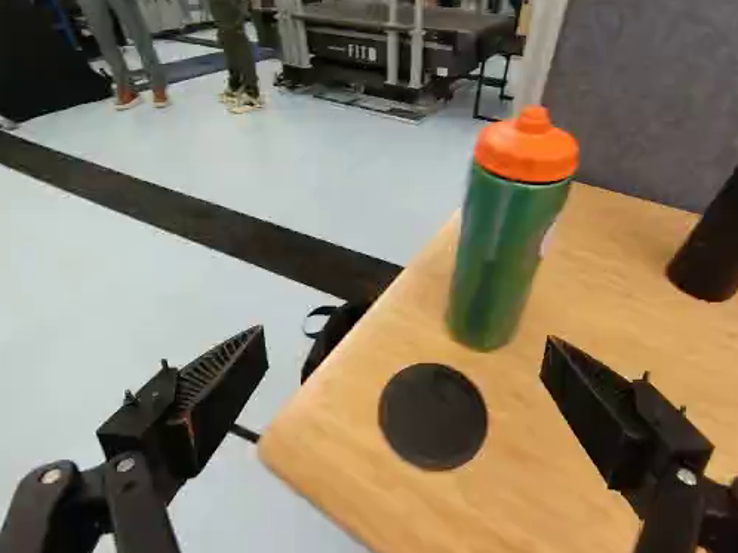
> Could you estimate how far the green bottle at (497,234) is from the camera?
About 0.245 m.
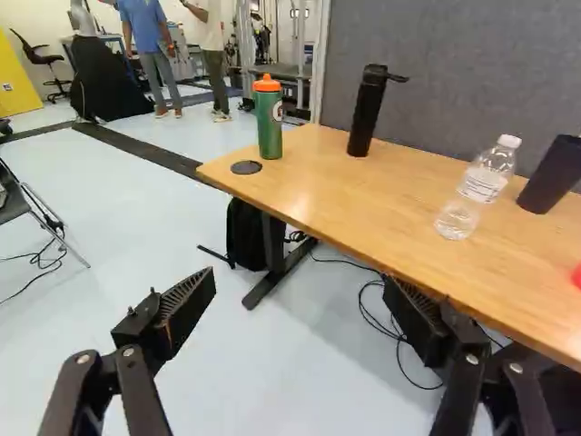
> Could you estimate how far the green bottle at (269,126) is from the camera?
About 0.604 m.
